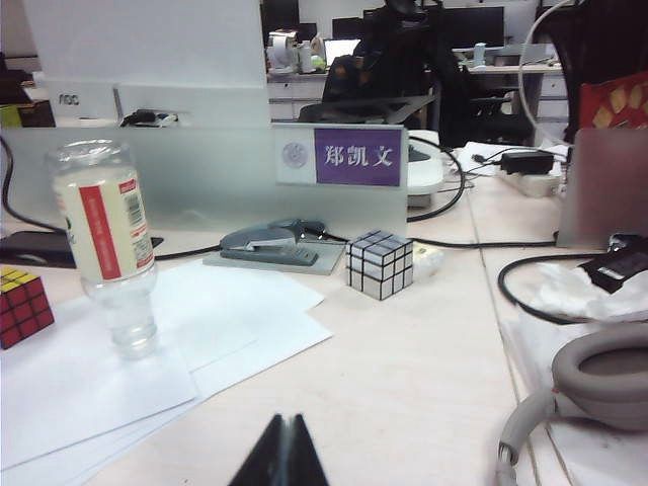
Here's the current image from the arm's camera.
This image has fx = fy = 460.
From the camera, how far is the plastic bottle near (106, 243) in inches?
15.0
